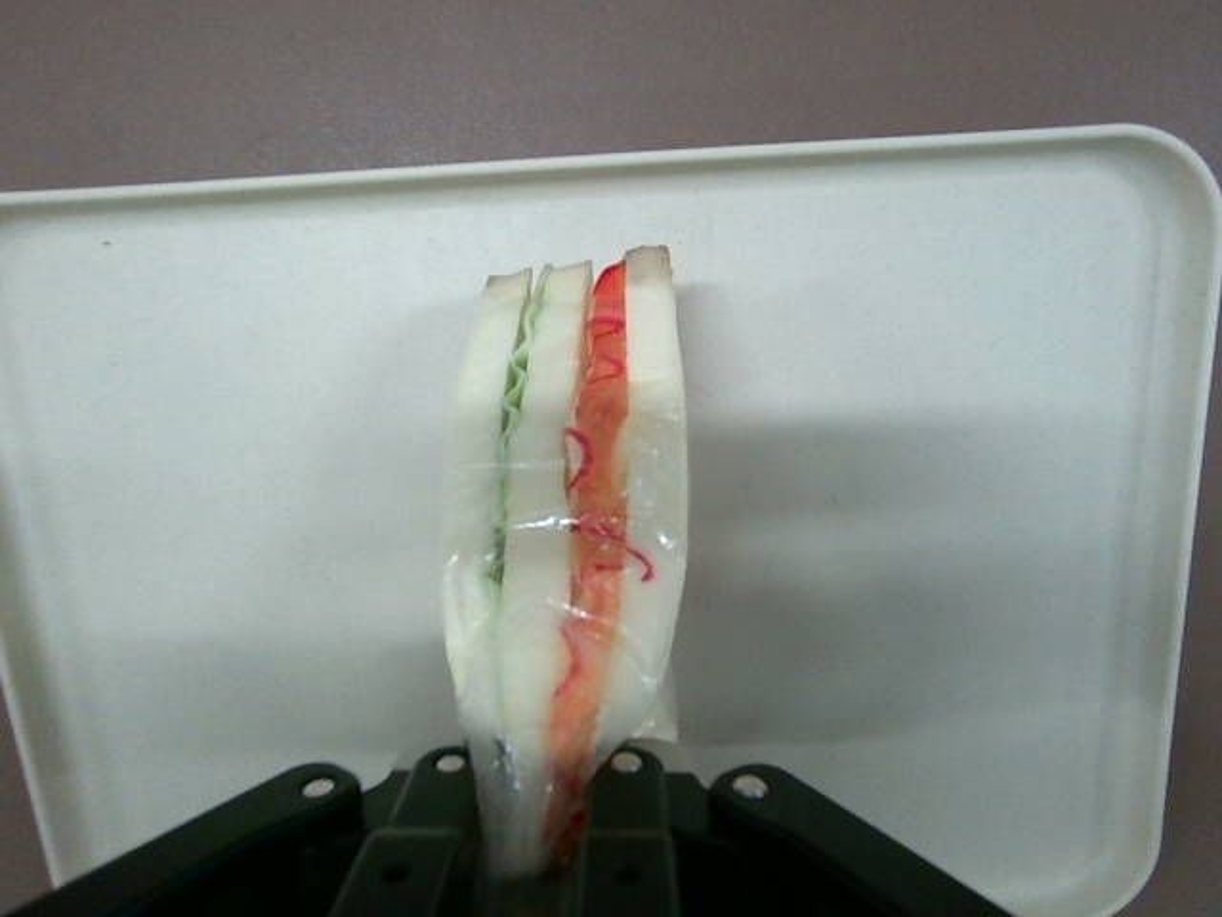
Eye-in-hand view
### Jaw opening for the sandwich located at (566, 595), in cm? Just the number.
4.5

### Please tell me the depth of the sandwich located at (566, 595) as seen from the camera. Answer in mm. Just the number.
130

